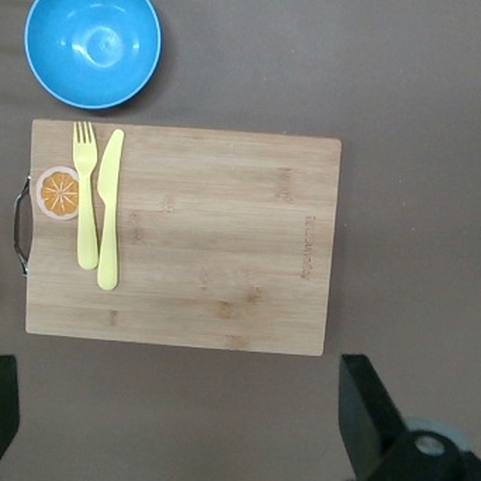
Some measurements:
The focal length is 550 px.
Does the direction the gripper faces take it within 20 mm of the wooden cutting board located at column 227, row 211? No
Must the end effector translate rightward to align with the yellow knife? No
Vertically, in the tool's frame, how far is it from the tool tip's line to the yellow knife, in millimeters? up by 6
If we only count the gripper's forward direction, how far is the yellow knife from the fingertips, in millimeters? 415
